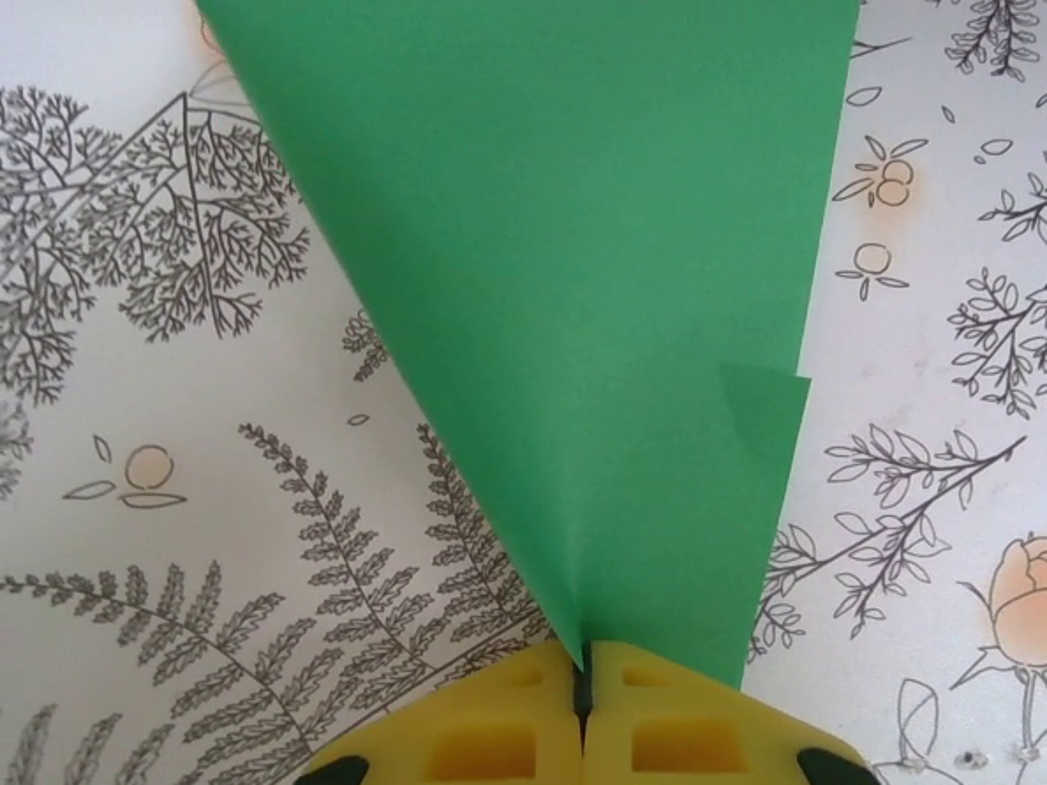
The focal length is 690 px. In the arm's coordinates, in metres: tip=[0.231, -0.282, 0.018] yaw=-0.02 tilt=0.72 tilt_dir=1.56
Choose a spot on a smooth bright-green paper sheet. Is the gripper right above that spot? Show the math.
Smooth bright-green paper sheet: pixel (566, 194)
Going straight down, the gripper lands at: (583, 673)
Gap right in the image ~ -0.001 m
Gap up in the image ~ 0.072 m
Image right, in the arm's axes = (cos(yaw), sin(yaw)) = (cos(-0.02), sin(-0.02)) = (1.000, -0.020)
Image up, in the arm's axes = (-sin(yaw), cos(yaw)) = (0.020, 1.000)
Move = gap right * image right + gap up * image up = -0.001 * (1.000, -0.020) + 0.072 * (0.020, 1.000) = (0.000, 0.072) m
Goal = tip + move = (0.231, -0.282) + (0.000, 0.072) = (0.231, -0.210) m
Length of the move = sqrt(0.000**2 + 0.072**2) = 0.072 m
Lined up (within 0.02 m)? 0.072 >= 0.02, so no
